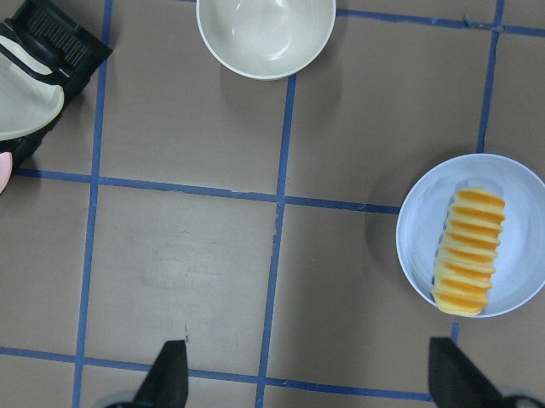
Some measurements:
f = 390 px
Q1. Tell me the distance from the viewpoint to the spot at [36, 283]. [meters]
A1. Approx. 0.52 meters.

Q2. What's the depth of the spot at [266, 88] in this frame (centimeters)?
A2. Approx. 50 centimeters.

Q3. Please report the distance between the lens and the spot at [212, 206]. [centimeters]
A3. Approx. 51 centimeters.

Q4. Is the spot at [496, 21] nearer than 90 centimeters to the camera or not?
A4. Yep.

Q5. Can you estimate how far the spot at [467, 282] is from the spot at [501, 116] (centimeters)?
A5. Approx. 21 centimeters.

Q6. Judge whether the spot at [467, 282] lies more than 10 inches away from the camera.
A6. Yep.

